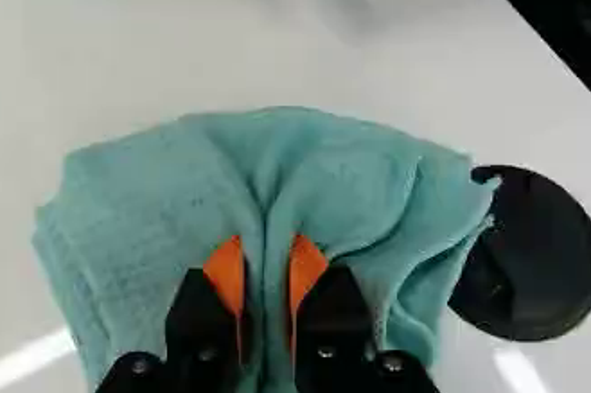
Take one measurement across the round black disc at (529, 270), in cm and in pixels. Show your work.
True size ≈ 8.5 cm
Edges: (517, 339), (545, 179)
Size in the image = √((545 − 517)² + (339 − 179)²) = 162 px
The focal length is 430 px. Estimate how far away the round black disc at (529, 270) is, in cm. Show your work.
Depth = focal length × true size ÷ size in the image = 430 × 8.5 ÷ 162 = 22.6 cm
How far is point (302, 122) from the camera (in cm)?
21.2
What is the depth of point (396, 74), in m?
0.252
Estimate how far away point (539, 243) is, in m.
0.215
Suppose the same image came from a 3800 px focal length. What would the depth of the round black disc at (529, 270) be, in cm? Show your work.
Depth = focal length × true size ÷ size in the image = 3800 × 8.5 ÷ 162 = 199.4 cm
